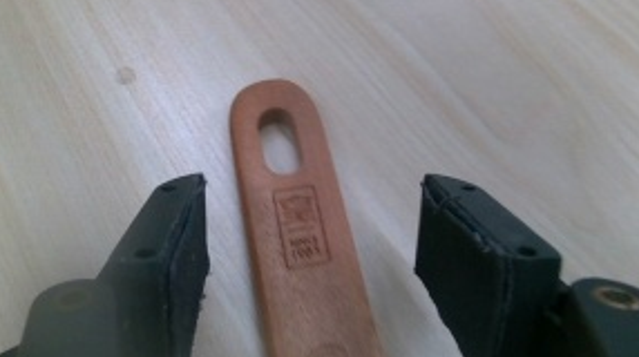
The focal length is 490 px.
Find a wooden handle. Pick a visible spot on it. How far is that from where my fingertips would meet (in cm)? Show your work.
Where the fingertips would meet: at (310, 217), depth ≈ 11.2 cm
Wooden handle: at (300, 271), depth ≈ 11.6 cm
Ahead = object depth - fingertip depth = 11.6 - 11.2 = 0.4 cm
Right of the fingertips ≈ -0.2 cm
Down from the fingertips ≈ 1.3 cm
Straight-line distance = sqrt(ahead^2 + right^2 + down^2) = sqrt(0.4^2 + (-0.2)^2 + 1.3^2) = 1.4 cm
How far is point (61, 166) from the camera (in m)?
0.130
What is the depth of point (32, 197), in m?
0.126
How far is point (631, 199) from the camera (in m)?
0.129
